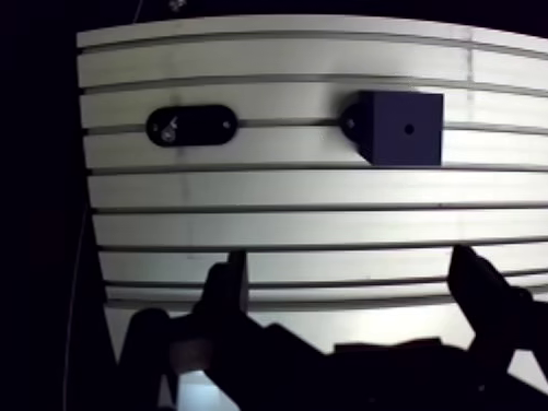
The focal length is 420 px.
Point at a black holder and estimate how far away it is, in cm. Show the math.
Pixel: (205, 124)
Opposite edges: (145, 128), (238, 123)
Apparent span = sqrt((238 - 145)^2 + (128 - 123)^2) = 93 px
Real span ≈ 10.6 cm
Depth = focal length * real span / apparent span = 420 * 10.6 / 93 = 47.9 cm
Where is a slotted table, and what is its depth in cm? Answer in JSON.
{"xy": [362, 224], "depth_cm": 50.0}
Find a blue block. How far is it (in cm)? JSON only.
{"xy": [405, 142], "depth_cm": 40.1}
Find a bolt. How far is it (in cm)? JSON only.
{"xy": [167, 132], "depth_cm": 42.0}
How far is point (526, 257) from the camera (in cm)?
51.2
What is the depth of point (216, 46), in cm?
44.1
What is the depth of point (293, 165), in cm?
48.7
